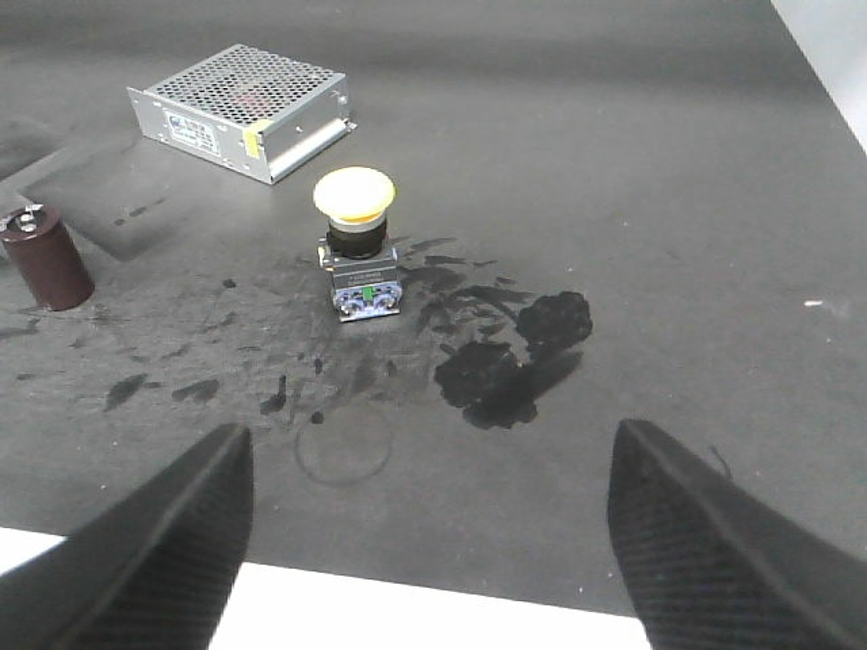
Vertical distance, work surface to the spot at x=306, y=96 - 3.9 cm
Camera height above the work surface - 25.5 cm
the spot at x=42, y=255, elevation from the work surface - 3.8 cm
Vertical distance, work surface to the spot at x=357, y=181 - 7.5 cm
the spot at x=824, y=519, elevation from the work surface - 0.0 cm
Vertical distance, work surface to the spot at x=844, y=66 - 2.7 cm
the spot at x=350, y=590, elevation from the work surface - 2.2 cm
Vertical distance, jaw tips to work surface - 15.1 cm
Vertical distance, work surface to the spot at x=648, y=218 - 0.0 cm
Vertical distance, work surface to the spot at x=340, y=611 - 2.2 cm
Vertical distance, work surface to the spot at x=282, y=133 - 2.8 cm
